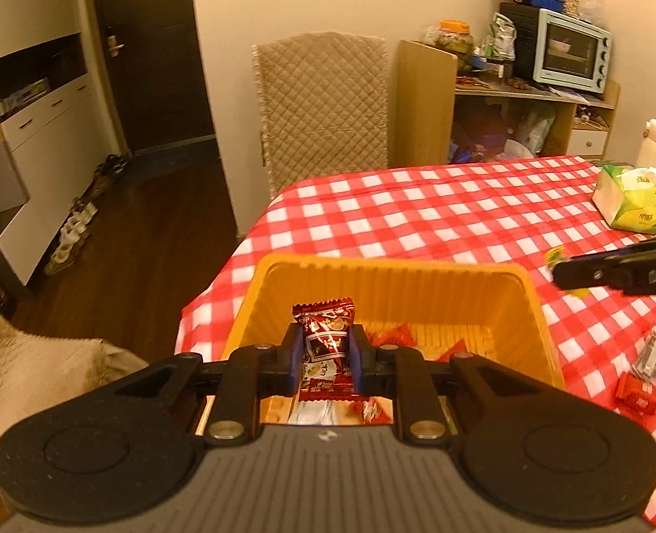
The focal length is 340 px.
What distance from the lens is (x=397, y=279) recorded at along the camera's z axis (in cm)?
32.7

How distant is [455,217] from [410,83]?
858 millimetres

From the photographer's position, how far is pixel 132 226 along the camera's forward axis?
5.937 ft

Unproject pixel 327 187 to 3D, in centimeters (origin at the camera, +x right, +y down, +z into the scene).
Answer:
(0.0, -12.8, 54.8)

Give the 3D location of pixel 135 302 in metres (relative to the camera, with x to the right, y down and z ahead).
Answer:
(-0.864, 0.174, 1.371)

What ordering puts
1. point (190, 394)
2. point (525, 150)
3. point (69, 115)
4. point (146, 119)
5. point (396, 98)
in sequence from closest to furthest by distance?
point (190, 394)
point (525, 150)
point (396, 98)
point (69, 115)
point (146, 119)

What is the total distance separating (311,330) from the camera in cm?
14.3

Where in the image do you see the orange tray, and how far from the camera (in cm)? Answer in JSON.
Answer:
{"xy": [539, 316], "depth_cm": 26.2}

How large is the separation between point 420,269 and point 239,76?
1093 millimetres

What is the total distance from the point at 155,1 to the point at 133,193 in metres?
1.55

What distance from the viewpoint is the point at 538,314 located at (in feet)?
0.86

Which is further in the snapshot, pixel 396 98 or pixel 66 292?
pixel 66 292

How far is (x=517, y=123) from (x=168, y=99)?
8.371 ft

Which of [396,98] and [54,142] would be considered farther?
[54,142]

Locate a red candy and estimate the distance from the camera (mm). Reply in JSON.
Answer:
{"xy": [325, 348], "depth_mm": 140}

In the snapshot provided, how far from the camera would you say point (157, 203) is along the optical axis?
1979mm

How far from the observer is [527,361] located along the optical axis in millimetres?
257

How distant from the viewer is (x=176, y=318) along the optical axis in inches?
51.34

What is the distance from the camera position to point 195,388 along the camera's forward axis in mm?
84
